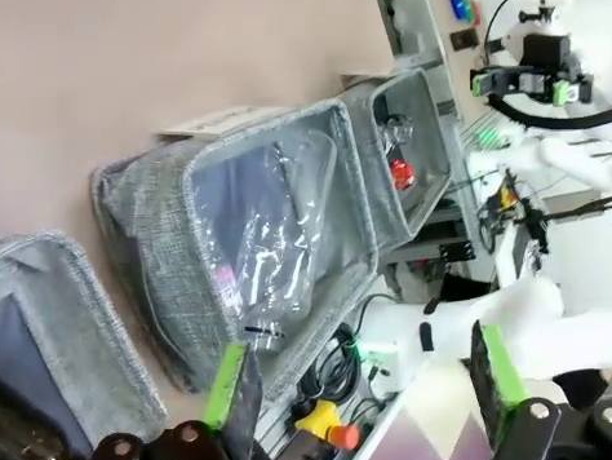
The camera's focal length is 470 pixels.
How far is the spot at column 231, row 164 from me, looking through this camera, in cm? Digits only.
49.0
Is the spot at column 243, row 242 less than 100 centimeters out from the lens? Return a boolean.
true
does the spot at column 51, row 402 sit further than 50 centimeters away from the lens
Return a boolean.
false
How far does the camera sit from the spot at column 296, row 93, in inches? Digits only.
24.2
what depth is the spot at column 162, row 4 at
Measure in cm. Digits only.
43.3
